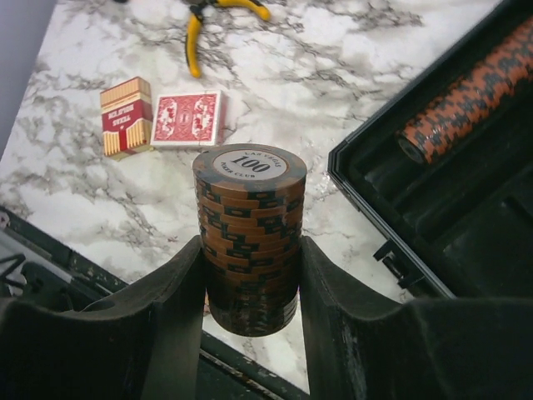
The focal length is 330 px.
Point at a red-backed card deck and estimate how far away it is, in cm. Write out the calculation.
Pixel: (189, 120)
Endpoints: (188, 93), (188, 146)
Size in the image = 146 - 93 = 53 px
Physical size ~ 6.3 cm
Distance from the camera = focal length * physical size / size in the image = 330 * 6.3 / 53 = 39.2 cm
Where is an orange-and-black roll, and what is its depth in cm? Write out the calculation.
Pixel: (448, 118)
Endpoints: (461, 76), (491, 111)
Size in the image = sqrt((491 - 461)**2 + (111 - 76)**2) = 46 px
Physical size ~ 3.5 cm
Distance from the camera = focal length * physical size / size in the image = 330 * 3.5 / 46 = 25.1 cm
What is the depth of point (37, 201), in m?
0.484
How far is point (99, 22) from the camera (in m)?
0.476
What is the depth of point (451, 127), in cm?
24.7
